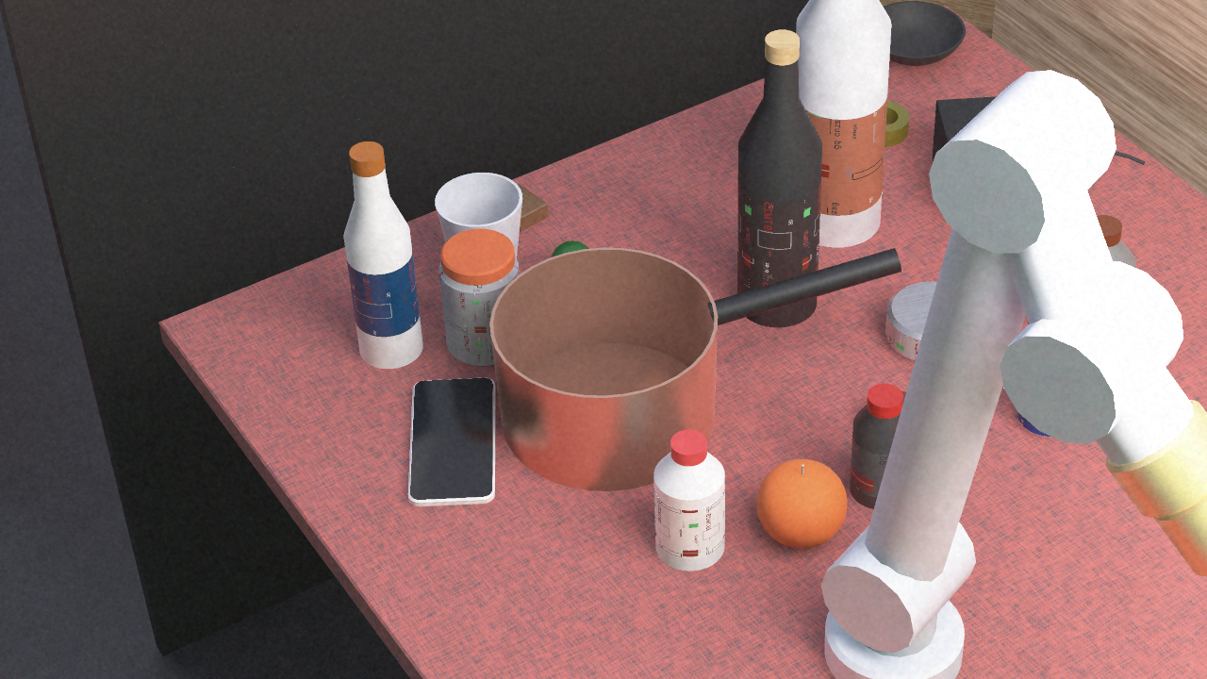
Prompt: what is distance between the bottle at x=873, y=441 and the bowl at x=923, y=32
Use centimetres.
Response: 73 cm

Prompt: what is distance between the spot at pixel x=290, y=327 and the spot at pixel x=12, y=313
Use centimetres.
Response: 129 cm

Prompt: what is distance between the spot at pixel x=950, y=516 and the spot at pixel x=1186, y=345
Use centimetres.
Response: 53 cm

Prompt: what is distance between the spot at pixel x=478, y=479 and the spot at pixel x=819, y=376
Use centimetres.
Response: 34 cm

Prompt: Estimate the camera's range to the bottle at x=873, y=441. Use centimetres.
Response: 197 cm

